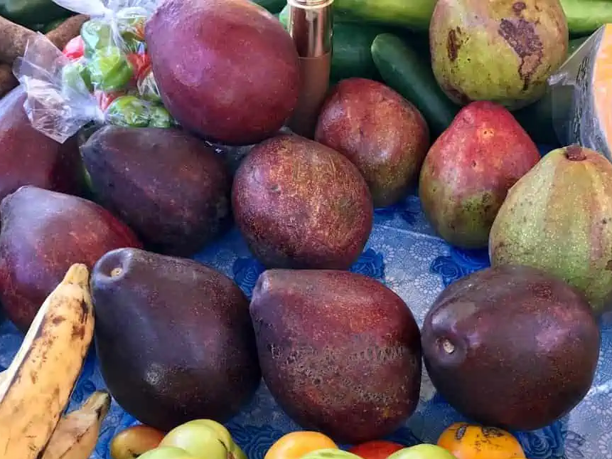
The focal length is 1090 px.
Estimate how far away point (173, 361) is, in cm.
73.6
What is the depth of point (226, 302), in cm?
76.5
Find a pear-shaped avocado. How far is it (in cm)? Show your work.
Position in the image: (172, 337)
Edge pixels: (107, 253), (232, 415)
Apparent span = sqrt((232 - 107)^2 + (415 - 253)^2) = 205 px
True span ≈ 13.9 cm
Distance from the camera = focal length * true span / apparent span = 1090 * 13.9 / 205 = 73.9 cm
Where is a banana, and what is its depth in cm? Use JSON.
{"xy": [6, 444], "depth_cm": 63.3}
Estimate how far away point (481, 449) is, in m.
0.711
